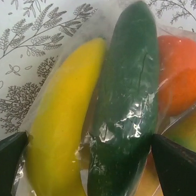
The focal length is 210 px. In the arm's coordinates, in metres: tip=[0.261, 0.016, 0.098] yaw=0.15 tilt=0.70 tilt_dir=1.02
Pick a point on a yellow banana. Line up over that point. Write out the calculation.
Yellow banana: pixel (57, 121)
Going straight down, the gripper lands at: (88, 137)
Offset right in the picture ≈ -0.026 m
Offset up in the picture ≈ 0.022 m
Picture right, in the arm's axes = (cos(yaw), sin(yaw)) = (cos(0.15), sin(0.15)) = (0.989, 0.149)
Picture up, in the arm's axes = (-sin(yaw), cos(yaw)) = (-0.149, 0.989)
Move = offset right × picture right + offset up × picture up = -0.026 × (0.989, 0.149) + 0.022 × (-0.149, 0.989) = (-0.029, 0.018) m
New position = tip + move = (0.261, 0.016) + (-0.029, 0.018) = (0.232, 0.034) m
Distance to move = √((-0.029)² + 0.018²) = 0.034 m
Already lined up (within 0.02 m)? 0.034 ≥ 0.02, so no
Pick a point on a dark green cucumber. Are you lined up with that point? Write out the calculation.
Dark green cucumber: pixel (129, 62)
Going straight down, the gripper lands at: (88, 137)
Offset right in the picture ≈ 0.019 m
Offset up in the picture ≈ 0.053 m
Picture right, in the arm's axes = (cos(yaw), sin(yaw)) = (cos(0.15), sin(0.15)) = (0.989, 0.149)
Picture up, in the arm's axes = (-sin(yaw), cos(yaw)) = (-0.149, 0.989)
Move = offset right × picture right + offset up × picture up = 0.019 × (0.989, 0.149) + 0.053 × (-0.149, 0.989) = (0.011, 0.055) m
New position = tip + move = (0.261, 0.016) + (0.011, 0.055) = (0.272, 0.071) m
Distance to move = √(0.011² + 0.055²) = 0.056 m
Lined up (within 0.02 m)? 0.056 ≥ 0.02, so no
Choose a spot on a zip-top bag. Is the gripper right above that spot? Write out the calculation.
Zip-top bag: pixel (121, 128)
Going straight down, the gripper lands at: (88, 137)
Offset right in the picture ≈ 0.006 m
Offset up in the picture ≈ 0.018 m
Picture right, in the arm's axes = (cos(yaw), sin(yaw)) = (cos(0.15), sin(0.15)) = (0.989, 0.149)
Picture up, in the arm's axes = (-sin(yaw), cos(yaw)) = (-0.149, 0.989)
Move = offset right × picture right + offset up × picture up = 0.006 × (0.989, 0.149) + 0.018 × (-0.149, 0.989) = (0.003, 0.019) m
New position = tip + move = (0.261, 0.016) + (0.003, 0.019) = (0.264, 0.035) m
Distance to move = √(0.003² + 0.019²) = 0.019 m
Lined up (within 0.02 m)? 0.019 < 0.02, so yes
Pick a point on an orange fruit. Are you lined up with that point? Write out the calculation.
Orange fruit: pixel (181, 72)
Going straight down, the gripper lands at: (88, 137)
Offset right in the picture ≈ 0.074 m
Offset up in the picture ≈ 0.041 m
Picture right, in the arm's axes = (cos(yaw), sin(yaw)) = (cos(0.15), sin(0.15)) = (0.989, 0.149)
Picture up, in the arm's axes = (-sin(yaw), cos(yaw)) = (-0.149, 0.989)
Move = offset right × picture right + offset up × picture up = 0.074 × (0.989, 0.149) + 0.041 × (-0.149, 0.989) = (0.067, 0.052) m
New position = tip + move = (0.261, 0.016) + (0.067, 0.052) = (0.328, 0.068) m
Distance to move = √(0.067² + 0.052²) = 0.085 m
Lined up (within 0.02 m)? 0.085 ≥ 0.02, so no
